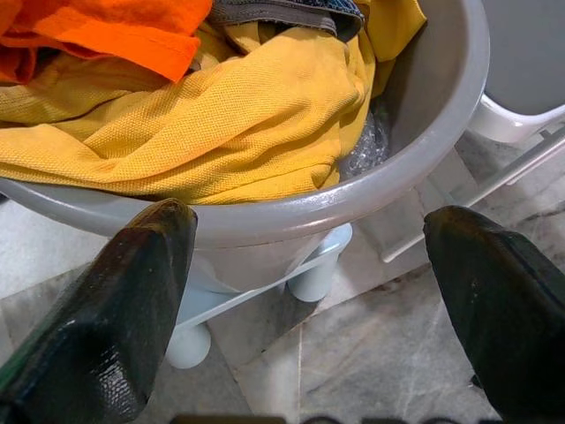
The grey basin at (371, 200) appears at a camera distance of 0.147 meters.
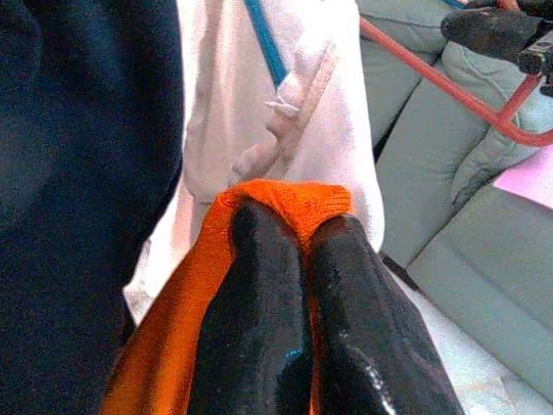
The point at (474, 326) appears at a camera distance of 0.912 meters.
